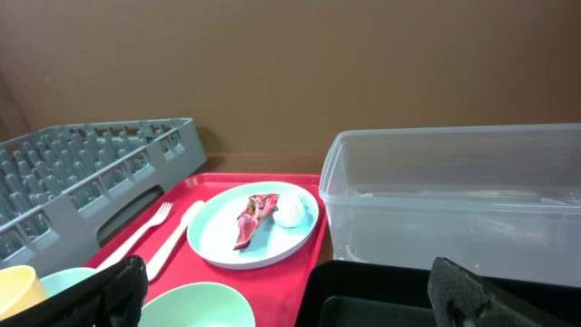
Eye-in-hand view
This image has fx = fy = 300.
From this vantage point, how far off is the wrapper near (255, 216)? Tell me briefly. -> Depth: 428 mm.
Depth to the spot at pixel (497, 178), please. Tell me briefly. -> Maybe 401 mm.
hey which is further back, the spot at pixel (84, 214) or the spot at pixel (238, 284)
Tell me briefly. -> The spot at pixel (84, 214).
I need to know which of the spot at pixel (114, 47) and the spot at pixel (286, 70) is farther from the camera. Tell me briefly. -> The spot at pixel (114, 47).
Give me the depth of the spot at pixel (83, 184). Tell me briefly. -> Looks like 412 mm.
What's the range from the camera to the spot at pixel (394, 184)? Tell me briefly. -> 444 mm, roughly.
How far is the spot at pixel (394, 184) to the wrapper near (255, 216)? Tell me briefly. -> Roughly 214 mm.
